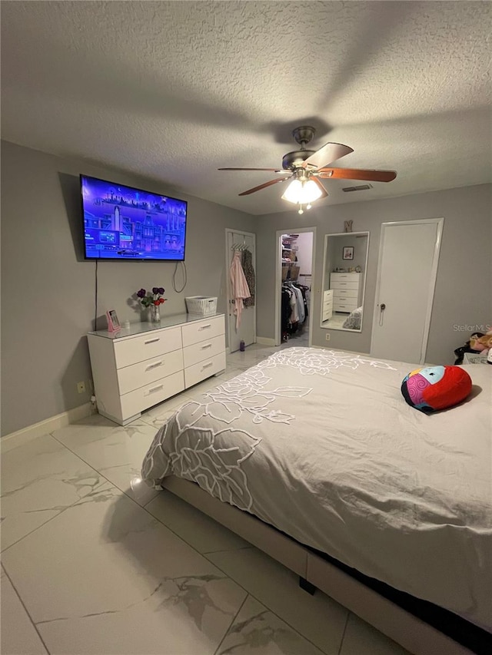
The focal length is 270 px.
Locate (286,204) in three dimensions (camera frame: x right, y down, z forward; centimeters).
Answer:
(59, -180, 390)

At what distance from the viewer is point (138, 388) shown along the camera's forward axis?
2.57 m

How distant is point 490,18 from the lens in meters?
1.04

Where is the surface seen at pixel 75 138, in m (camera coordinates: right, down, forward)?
(-1.25, -1.38, 1.95)

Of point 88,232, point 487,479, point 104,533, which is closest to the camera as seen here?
point 487,479

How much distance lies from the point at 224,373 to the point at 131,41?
3235 mm

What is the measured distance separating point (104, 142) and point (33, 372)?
76.8 inches

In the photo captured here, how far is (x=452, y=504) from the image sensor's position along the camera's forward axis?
2.92 ft

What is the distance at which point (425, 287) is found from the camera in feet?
11.7

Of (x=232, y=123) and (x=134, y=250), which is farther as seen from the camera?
(x=134, y=250)

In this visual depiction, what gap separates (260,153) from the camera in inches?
86.8

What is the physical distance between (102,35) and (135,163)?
142cm

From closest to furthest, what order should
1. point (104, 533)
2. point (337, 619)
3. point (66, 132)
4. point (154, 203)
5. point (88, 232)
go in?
point (337, 619), point (104, 533), point (66, 132), point (88, 232), point (154, 203)

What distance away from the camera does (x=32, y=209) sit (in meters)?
2.14

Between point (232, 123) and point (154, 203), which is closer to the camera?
point (232, 123)

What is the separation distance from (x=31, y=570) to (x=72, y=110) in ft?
8.35

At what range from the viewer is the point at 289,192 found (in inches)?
80.7

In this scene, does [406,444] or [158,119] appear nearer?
[406,444]

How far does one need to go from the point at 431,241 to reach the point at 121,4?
3.77m

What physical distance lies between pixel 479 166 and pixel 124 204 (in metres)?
3.40

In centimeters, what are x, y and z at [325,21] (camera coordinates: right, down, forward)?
(32, -122, 106)

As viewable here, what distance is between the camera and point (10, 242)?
2.04m

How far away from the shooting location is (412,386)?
1521 millimetres
